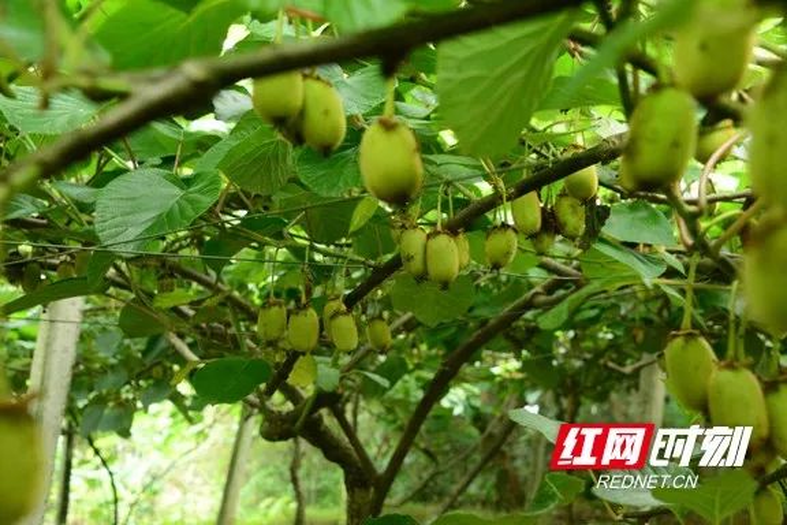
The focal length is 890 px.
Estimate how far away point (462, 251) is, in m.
0.88
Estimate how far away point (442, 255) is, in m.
0.82
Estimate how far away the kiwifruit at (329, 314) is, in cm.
112.6
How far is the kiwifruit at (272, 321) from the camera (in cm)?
110.6
